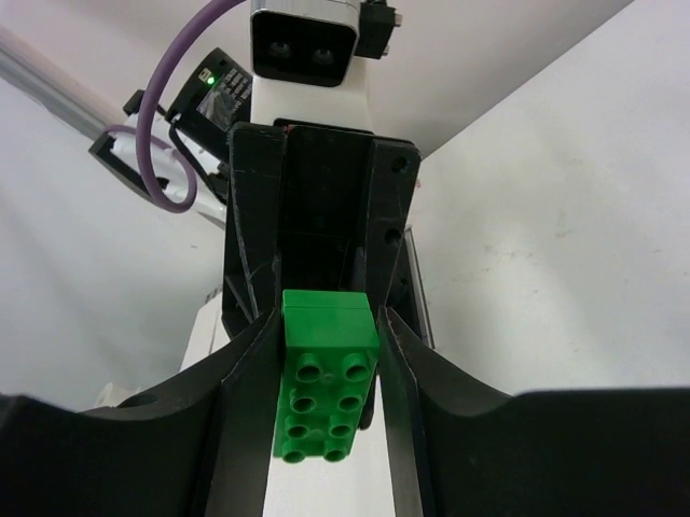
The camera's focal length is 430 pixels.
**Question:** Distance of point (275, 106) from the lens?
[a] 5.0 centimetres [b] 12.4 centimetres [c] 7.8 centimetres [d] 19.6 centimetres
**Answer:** [d]

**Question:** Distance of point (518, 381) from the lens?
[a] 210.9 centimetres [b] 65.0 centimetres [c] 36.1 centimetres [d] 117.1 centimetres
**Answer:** [c]

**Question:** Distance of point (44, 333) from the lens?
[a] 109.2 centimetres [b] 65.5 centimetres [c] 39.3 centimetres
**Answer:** [a]

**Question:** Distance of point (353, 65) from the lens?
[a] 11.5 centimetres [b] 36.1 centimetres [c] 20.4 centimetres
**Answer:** [c]

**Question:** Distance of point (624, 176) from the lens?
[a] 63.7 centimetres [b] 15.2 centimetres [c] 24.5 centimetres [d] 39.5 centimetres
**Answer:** [d]

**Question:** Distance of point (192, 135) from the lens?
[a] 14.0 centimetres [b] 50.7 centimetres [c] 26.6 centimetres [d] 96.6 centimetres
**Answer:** [c]

